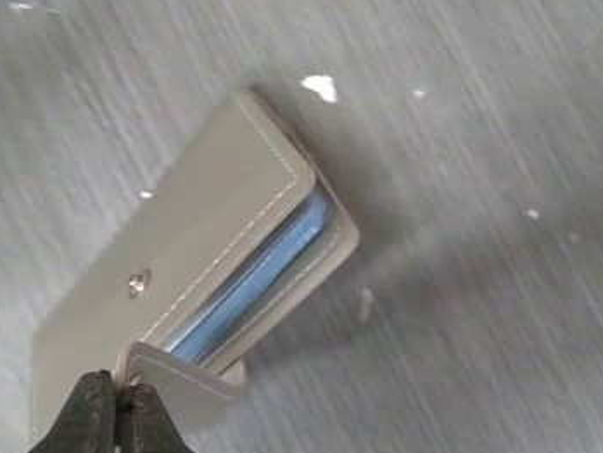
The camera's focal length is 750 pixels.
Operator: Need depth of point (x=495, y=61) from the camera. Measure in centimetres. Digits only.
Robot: 21.9
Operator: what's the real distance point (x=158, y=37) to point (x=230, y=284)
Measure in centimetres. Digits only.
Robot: 10.5
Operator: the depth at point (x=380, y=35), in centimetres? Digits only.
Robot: 22.5
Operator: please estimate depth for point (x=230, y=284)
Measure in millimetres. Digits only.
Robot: 168
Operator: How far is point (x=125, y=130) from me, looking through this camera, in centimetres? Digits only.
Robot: 24.2
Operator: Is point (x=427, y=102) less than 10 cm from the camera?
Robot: No
